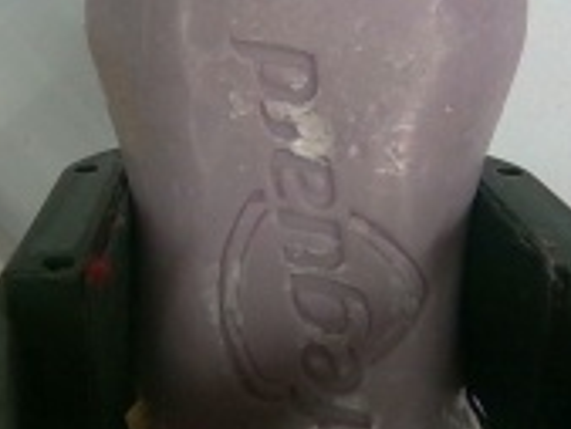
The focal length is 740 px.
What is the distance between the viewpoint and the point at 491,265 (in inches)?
3.21

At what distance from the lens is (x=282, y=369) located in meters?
0.072

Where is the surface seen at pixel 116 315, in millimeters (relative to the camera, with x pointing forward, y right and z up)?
(76, -18, -11)

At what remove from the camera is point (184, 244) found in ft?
0.234

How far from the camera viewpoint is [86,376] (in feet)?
0.227

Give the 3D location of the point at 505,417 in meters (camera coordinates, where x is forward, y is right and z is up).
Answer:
(0.079, 0.023, -0.021)

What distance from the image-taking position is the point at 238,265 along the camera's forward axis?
7.0cm

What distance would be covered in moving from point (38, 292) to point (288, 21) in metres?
0.034

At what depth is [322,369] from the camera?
72mm

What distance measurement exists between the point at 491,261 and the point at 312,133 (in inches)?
1.06

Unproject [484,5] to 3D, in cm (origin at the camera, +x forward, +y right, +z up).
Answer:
(7.2, 1.9, 2.0)

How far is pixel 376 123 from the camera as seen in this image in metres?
0.069

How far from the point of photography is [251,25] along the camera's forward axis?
0.066m

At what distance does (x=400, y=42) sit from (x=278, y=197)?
1.8 centimetres

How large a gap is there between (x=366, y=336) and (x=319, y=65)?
0.026 meters

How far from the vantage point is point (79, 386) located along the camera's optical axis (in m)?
0.069

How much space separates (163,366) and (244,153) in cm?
2.5

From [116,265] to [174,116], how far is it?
18 mm
